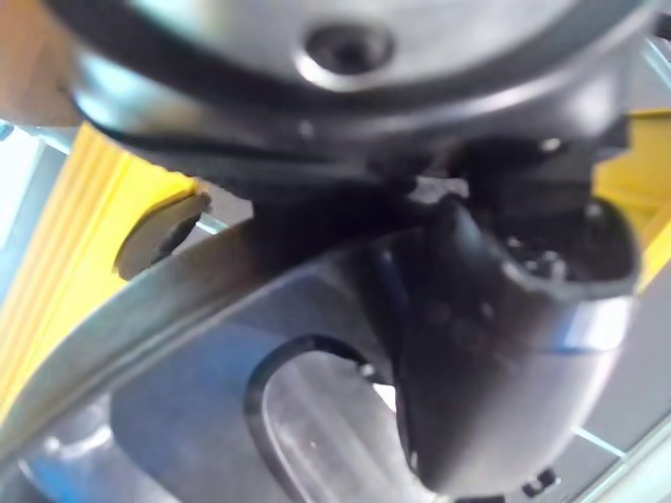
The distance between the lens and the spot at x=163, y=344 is 6.5cm.
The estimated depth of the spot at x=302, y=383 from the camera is 7.9cm.
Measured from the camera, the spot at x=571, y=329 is 4.5cm away.
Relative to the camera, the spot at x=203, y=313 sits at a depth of 6.5cm.
